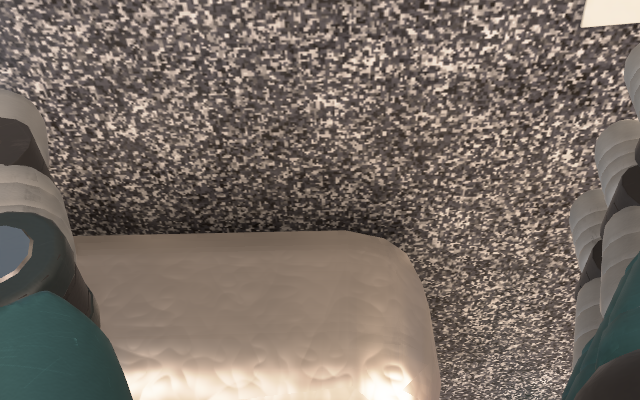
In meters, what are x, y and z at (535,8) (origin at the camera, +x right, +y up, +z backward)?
(0.102, 0.091, -0.287)

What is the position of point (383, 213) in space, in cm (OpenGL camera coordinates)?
(4.0, -0.9, -38.2)

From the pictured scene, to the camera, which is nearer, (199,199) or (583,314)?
(583,314)

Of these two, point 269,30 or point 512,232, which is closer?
point 269,30

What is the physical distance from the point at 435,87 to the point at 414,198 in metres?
0.081

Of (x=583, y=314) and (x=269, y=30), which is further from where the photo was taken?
(x=269, y=30)

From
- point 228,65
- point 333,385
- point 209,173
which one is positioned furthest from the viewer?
point 209,173

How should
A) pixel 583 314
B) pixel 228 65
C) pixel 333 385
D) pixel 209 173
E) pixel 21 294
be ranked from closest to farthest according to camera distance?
pixel 21 294 → pixel 583 314 → pixel 333 385 → pixel 228 65 → pixel 209 173

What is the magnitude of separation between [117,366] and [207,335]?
21.3 cm

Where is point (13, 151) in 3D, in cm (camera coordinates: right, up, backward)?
(-6.1, 1.0, -12.0)

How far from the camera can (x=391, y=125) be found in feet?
1.097

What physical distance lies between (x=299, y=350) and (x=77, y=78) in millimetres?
180

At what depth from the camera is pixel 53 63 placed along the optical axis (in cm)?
30.7

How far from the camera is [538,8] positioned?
0.941ft

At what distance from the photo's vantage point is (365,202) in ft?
1.232

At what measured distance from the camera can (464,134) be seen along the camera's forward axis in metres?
0.339

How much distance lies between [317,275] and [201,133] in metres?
0.102

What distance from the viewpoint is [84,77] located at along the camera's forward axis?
1.027 ft

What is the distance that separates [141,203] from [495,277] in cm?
24.6

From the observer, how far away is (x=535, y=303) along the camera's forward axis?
0.448 metres

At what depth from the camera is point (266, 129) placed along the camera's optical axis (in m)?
0.336

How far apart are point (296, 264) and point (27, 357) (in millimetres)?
250

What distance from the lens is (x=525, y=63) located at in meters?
0.307
